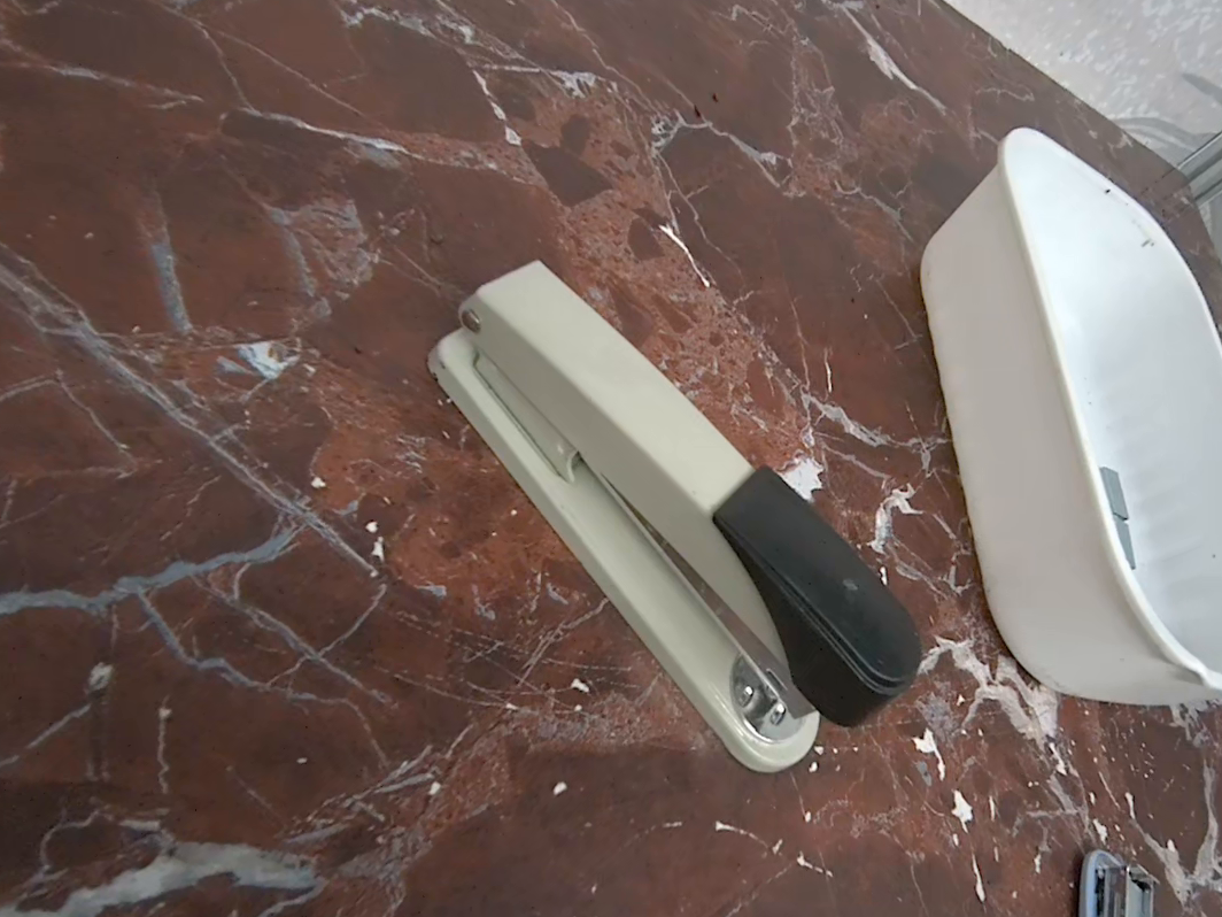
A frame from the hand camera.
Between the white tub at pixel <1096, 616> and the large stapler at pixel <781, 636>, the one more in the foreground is the large stapler.
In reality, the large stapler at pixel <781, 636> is 0.05 meters wide.
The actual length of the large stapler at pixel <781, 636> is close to 0.14 meters.
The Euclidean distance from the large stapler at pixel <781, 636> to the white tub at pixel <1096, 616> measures 0.14 meters.
